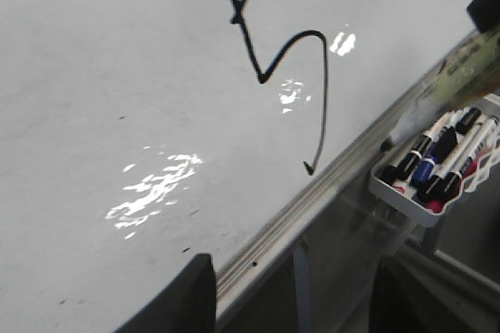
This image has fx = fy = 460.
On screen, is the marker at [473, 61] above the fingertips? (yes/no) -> Yes.
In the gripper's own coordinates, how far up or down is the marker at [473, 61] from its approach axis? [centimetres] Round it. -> The up/down move of the end effector in its own frame that lines it up with the marker at [473, 61] is 4 cm up.
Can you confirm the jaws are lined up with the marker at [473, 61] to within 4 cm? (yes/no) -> no
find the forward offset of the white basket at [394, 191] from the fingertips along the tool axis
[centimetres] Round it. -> Roughly 32 cm.
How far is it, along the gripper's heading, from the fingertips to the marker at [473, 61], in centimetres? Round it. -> About 11 cm, forward only.
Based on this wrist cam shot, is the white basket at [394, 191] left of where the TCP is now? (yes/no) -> no
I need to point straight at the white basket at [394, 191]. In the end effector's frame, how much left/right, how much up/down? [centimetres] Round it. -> It's 10 cm to the right and 12 cm down in the gripper's frame.
